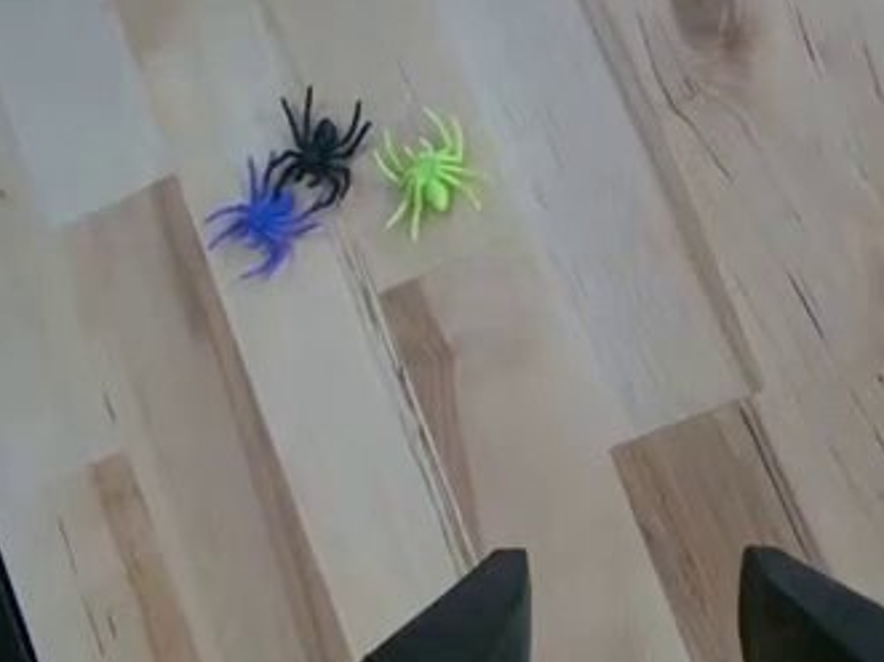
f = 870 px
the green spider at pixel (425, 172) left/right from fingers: 4.9 cm to the left
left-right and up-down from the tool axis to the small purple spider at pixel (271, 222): 9.4 cm to the left and 2.6 cm up
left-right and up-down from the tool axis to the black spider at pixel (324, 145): 7.8 cm to the left and 4.6 cm up
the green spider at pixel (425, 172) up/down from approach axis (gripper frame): 4.0 cm up
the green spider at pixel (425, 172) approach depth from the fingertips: 15.3 cm
